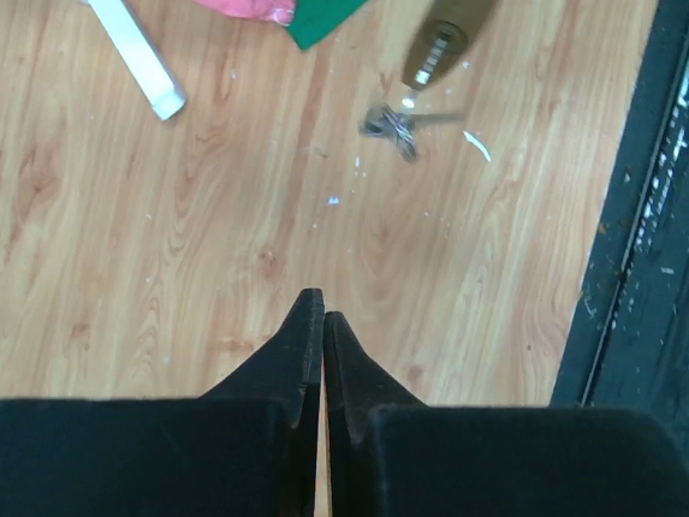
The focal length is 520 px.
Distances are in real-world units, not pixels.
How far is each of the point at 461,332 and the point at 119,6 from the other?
45.3 cm

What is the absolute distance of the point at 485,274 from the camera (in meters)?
0.454

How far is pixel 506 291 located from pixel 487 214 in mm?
68

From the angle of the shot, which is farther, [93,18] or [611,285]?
[93,18]

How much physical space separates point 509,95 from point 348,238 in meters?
0.186

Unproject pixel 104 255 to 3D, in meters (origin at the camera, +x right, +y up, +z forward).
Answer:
(-0.251, 0.003, 0.531)

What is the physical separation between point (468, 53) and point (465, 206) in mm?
133

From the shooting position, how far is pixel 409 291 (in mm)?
467

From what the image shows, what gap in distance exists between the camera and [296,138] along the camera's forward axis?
48.6 cm

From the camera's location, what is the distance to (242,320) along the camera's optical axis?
50.1 centimetres

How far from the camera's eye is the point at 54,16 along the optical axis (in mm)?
539

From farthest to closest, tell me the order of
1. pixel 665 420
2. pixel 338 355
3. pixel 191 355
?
pixel 191 355
pixel 665 420
pixel 338 355

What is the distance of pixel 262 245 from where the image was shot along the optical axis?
49.5cm

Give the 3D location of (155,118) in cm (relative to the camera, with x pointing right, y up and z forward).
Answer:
(-19.1, 14.2, 51.7)

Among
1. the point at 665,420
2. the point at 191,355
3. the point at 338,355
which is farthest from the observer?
the point at 191,355

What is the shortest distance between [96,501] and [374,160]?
0.455 m

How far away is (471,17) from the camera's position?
448mm

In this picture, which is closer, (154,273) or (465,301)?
(465,301)

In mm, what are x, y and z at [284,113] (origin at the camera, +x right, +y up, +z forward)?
(-57, 137, 488)

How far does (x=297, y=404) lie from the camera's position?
0.079 meters

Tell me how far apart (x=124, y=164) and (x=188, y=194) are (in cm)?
8.0

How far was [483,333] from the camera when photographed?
45.5cm

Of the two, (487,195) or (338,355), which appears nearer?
(338,355)
